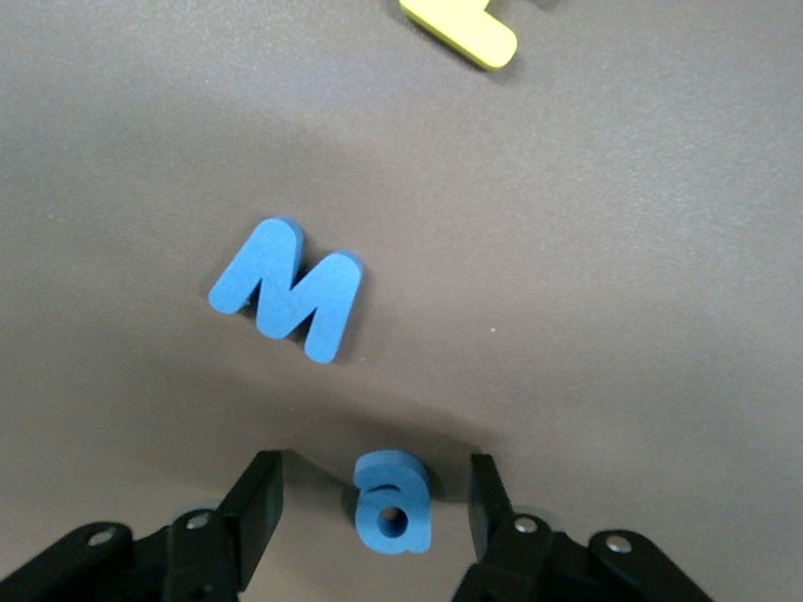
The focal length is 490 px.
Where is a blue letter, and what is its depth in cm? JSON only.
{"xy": [266, 262], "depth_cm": 13.1}
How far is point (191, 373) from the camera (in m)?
0.147
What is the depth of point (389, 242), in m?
0.136
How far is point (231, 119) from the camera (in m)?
0.128
